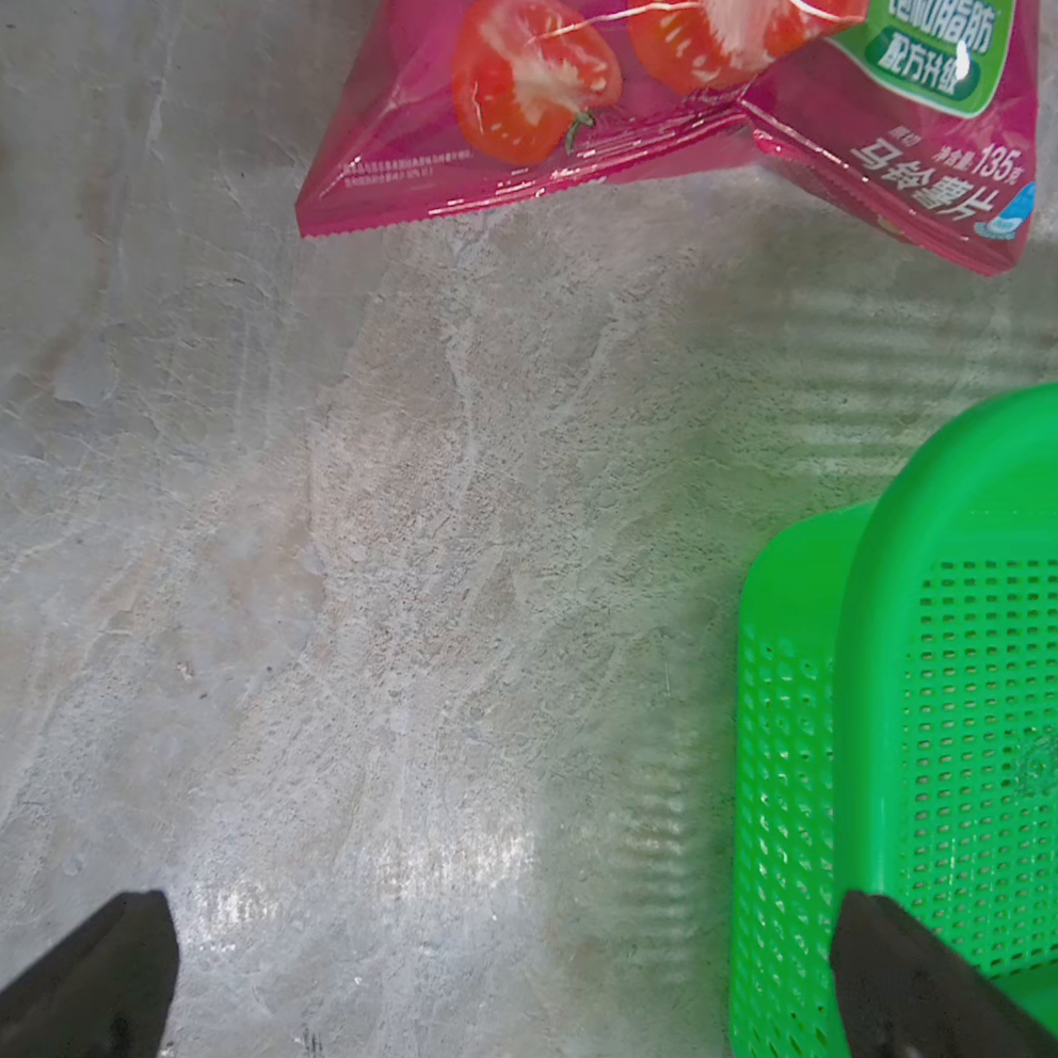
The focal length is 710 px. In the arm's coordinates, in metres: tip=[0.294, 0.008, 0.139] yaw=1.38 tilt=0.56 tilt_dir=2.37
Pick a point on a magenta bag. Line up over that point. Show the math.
Magenta bag: pixel (652, 9)
Where the gripper would land: (367, 688)
Gap right in the image ≈ 0.047 m
Gap up in the image ≈ 0.148 m
Image right, in the arm's axes = (cos(yaw), sin(yaw)) = (cos(1.38), sin(1.38)) = (0.190, 0.982)
Image up, in the arm's axes = (-sin(yaw), cos(yaw)) = (-0.982, 0.190)
Move = gap right × image right + gap up × image up = 0.047 × (0.190, 0.982) + 0.148 × (-0.982, 0.190) = (-0.136, 0.074) m
Goal = tip + move = (0.294, 0.008) + (-0.136, 0.074) = (0.158, 0.082) m
Length of the move = √((-0.136)² + 0.074²) = 0.155 m
Lined up to begin with (within 0.02 m)? 0.155 ≥ 0.02, so no
